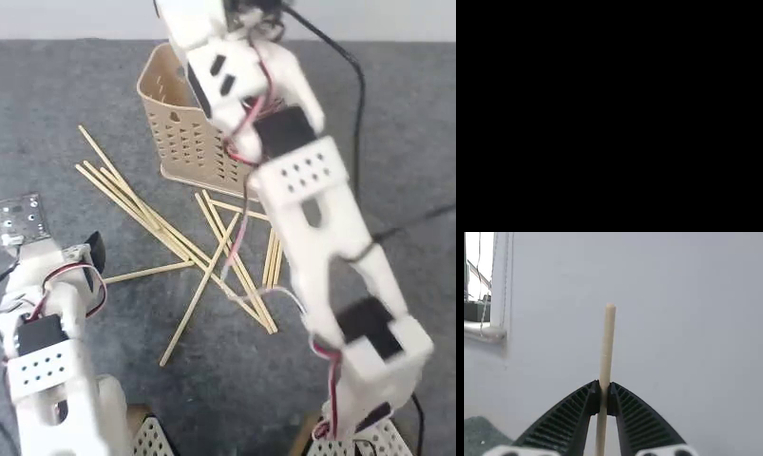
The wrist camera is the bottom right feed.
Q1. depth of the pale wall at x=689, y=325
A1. 34.7 cm.

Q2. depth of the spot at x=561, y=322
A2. 48.1 cm.

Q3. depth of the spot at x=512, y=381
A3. 57.8 cm.

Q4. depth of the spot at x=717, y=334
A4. 32.9 cm.

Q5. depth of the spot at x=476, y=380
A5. 65.4 cm.

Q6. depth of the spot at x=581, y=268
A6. 44.6 cm.

